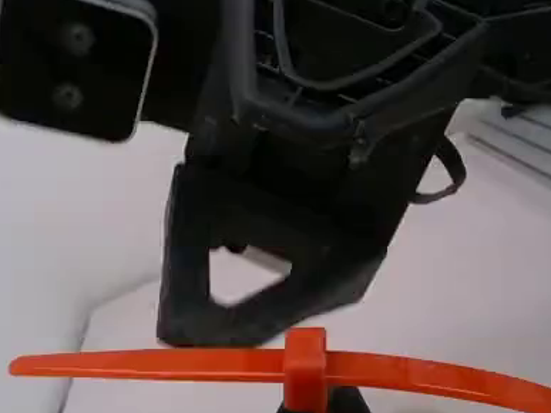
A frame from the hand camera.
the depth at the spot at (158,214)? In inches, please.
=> Approx. 36.1 inches.
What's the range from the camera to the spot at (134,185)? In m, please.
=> Approx. 0.893 metres.
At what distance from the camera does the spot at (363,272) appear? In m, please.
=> Approx. 0.159 metres.
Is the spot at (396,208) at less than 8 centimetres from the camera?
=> No.
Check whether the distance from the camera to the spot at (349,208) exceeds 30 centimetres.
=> No.
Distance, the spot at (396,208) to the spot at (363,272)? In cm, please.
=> Approx. 2.2 centimetres.
